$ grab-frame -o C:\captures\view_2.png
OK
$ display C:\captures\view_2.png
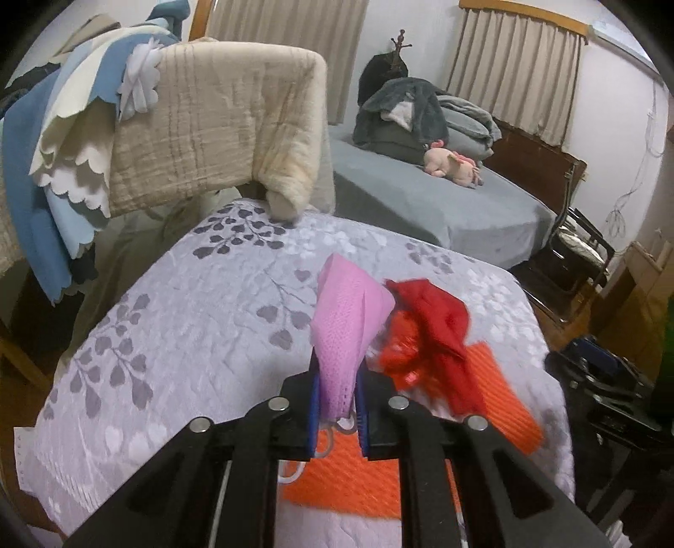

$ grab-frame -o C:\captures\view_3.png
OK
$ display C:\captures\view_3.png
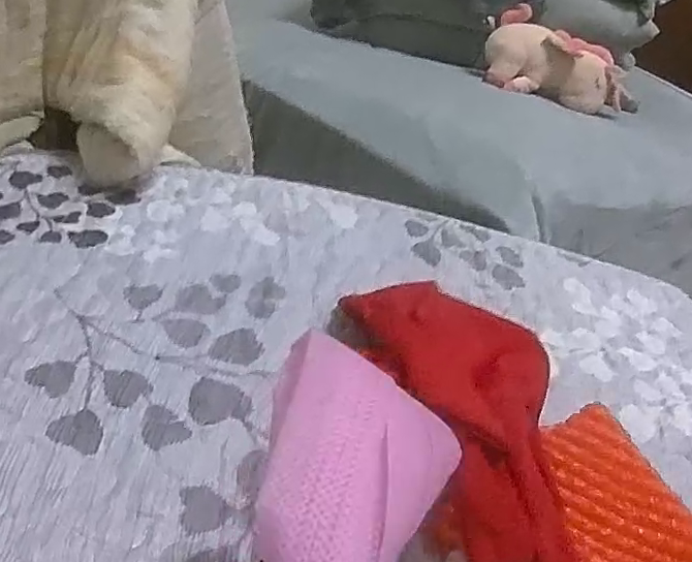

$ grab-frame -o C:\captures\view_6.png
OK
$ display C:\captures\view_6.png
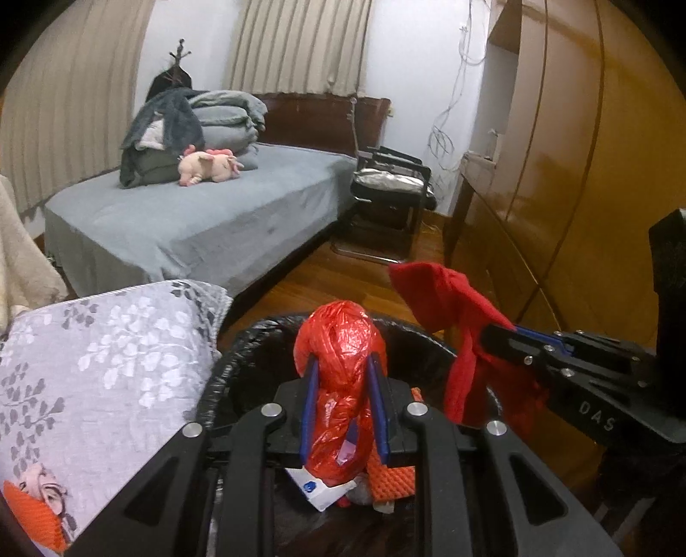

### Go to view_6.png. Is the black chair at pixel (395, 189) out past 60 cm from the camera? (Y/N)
Y

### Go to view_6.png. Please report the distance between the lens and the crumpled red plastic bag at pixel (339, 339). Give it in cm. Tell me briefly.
It's 11.4 cm away.

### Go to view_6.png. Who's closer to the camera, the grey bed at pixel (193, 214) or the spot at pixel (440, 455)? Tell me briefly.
The nearer one is the spot at pixel (440, 455).

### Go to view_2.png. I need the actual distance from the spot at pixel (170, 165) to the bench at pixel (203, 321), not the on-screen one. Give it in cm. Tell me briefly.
I get 27.1 cm.

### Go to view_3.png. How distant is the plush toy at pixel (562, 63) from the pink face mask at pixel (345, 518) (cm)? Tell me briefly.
I'd say 127.1 cm.

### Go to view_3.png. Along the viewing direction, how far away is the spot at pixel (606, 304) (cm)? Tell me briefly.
About 41.1 cm.

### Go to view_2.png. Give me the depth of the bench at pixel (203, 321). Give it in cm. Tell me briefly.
Roughly 23.4 cm.

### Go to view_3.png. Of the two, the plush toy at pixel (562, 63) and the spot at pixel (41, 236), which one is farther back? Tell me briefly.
The plush toy at pixel (562, 63) is the farther one.

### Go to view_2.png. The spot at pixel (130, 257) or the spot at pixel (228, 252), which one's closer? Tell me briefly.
Pretty sure it's the spot at pixel (228, 252).

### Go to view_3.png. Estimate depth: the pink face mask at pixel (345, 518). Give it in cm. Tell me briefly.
About 9.9 cm.

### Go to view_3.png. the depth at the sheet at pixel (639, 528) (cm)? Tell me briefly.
20.1 cm from the camera.

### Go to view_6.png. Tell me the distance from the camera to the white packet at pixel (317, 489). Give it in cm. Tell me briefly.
23.3 cm.

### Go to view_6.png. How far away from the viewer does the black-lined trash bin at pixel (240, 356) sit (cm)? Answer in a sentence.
The camera is 25.0 cm from the black-lined trash bin at pixel (240, 356).

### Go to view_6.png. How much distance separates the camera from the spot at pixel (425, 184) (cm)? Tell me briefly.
Its depth is about 123.7 cm.

